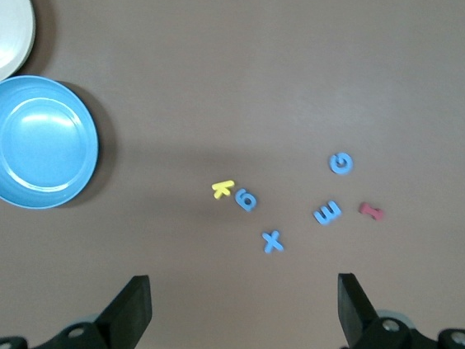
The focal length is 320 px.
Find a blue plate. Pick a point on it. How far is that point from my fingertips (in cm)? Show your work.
Where the fingertips would meet: at (244, 279), depth ≈ 16.4 cm
Blue plate: at (48, 134), depth ≈ 48.9 cm
Ahead = object depth - fingertip depth = 48.9 - 16.4 = 32.5 cm
Right of the fingertips ≈ -32.6 cm
Down from the fingertips ≈ -10.3 cm
Total distance = √(ahead² + right² + down²) = √(32.5² + (-32.6)² + (-10.3)²) = 47.2 cm
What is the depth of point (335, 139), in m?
0.48
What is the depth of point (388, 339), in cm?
9.7
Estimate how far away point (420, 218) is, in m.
0.48
